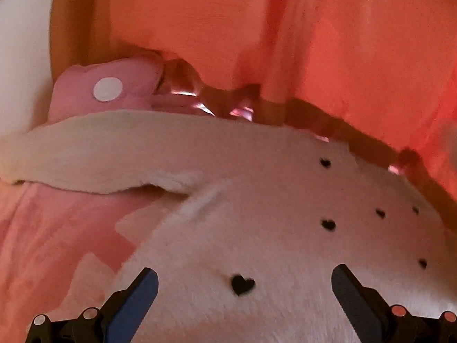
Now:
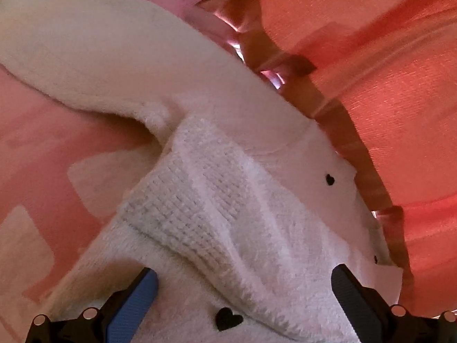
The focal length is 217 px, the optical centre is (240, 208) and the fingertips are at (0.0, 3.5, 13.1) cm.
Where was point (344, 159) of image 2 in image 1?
[332, 140]
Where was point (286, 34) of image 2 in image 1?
[221, 78]
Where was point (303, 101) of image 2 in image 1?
[270, 116]
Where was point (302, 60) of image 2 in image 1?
[249, 87]
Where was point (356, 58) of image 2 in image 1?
[276, 58]
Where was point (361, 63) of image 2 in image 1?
[283, 60]
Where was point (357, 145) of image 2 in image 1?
[333, 122]
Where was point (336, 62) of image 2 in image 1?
[269, 72]
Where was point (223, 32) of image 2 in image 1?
[185, 102]
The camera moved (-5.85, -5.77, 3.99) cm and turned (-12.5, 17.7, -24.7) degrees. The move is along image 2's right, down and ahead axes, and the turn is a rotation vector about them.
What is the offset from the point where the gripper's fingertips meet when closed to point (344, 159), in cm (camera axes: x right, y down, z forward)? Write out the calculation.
Same point in image 1: (332, 140)
Lens distortion: significant, but it mostly cancels in the depth
Without the rotation = (332, 140) rotated by (12.5, -17.7, 24.7) degrees = (294, 126)
Shift in x = 294 − 344 = -50 px
Pixels from centre = 294 − 240 = 54 px
Depth = (focal length × move right − pixels from centre × move ahead) / shift = (217 × (-5.85) − 54 × 3.99) / (-50) = (-1269.45 − 215.46) / (-50) = -1484.91 / (-50) = 29.7 cm
Right of the camera ≈ 15.8 cm
Down from the camera ≈ -7.3 cm
Offset = (right, down, depth) − fingertips = (15.8, -7.3, 29.7) − (0.0, 3.5, 13.1) = (15.8, -10.8, 16.6) cm
Between the fingers? no
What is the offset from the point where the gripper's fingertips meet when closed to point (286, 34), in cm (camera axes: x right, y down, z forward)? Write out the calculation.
Same point in image 1: (221, 78)
Lens distortion: too large to triangulate
Depth by eye ≈ 17.9 cm
Right of the camera ≈ 5.1 cm
Down from the camera ≈ -19.2 cm
Offset = (right, down, depth) − fingertips = (5.1, -19.2, 17.9) − (0.0, 3.5, 13.1) = (5.1, -22.7, 4.8) cm
Between the fingers? no
